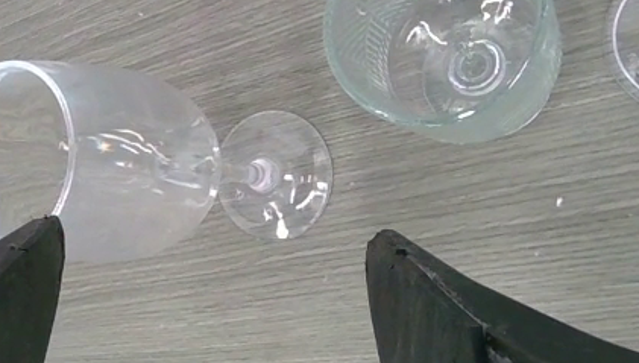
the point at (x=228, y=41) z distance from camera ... 361 millimeters.
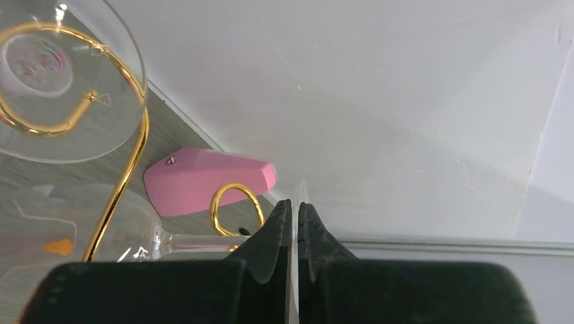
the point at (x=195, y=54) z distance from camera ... 495 millimeters.
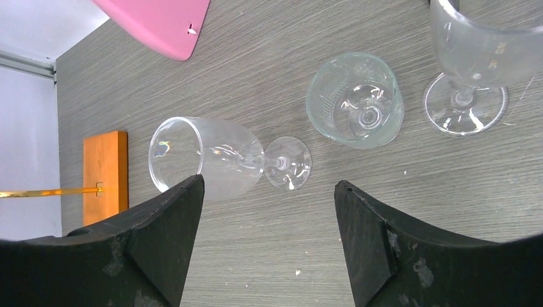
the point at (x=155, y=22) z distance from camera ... 385 millimeters.
